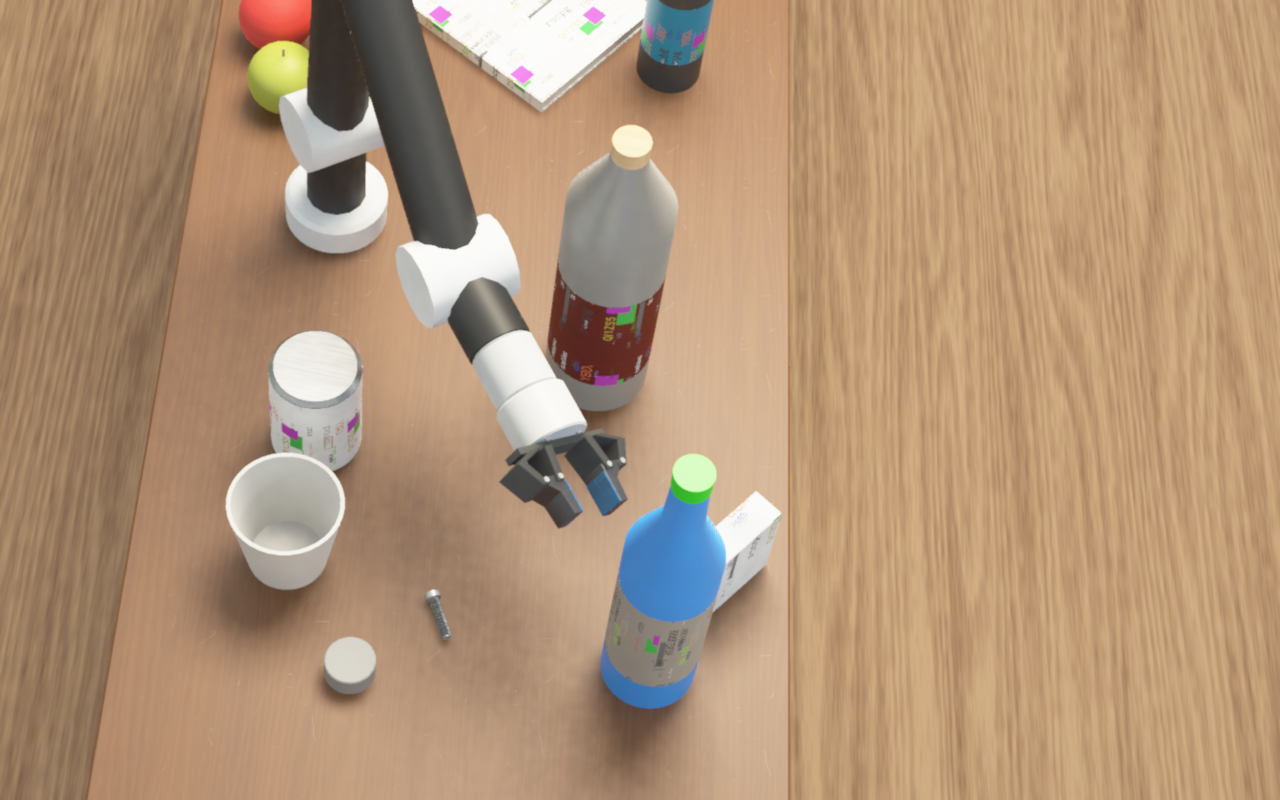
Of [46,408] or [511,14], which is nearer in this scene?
[511,14]

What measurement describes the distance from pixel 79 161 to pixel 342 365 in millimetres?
1384

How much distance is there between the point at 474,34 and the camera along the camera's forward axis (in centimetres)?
220.4

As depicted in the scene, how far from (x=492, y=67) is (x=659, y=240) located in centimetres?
43.2

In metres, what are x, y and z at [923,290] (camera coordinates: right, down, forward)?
(0.378, -0.146, 3.172)

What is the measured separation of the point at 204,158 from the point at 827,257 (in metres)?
1.25

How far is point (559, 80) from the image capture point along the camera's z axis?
218.6 centimetres

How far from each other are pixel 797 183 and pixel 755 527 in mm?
1435

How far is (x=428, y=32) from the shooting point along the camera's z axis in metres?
2.22

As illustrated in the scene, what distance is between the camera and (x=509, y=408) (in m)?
1.77

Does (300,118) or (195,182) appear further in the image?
(195,182)

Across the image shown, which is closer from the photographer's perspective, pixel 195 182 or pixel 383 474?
pixel 383 474

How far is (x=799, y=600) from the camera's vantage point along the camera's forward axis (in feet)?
9.52

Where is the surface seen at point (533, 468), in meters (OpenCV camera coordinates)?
(-0.078, 0.050, 1.735)

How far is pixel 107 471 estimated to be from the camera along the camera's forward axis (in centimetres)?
289.6

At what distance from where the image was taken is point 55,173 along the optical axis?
3.13 m

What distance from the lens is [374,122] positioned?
6.453 feet
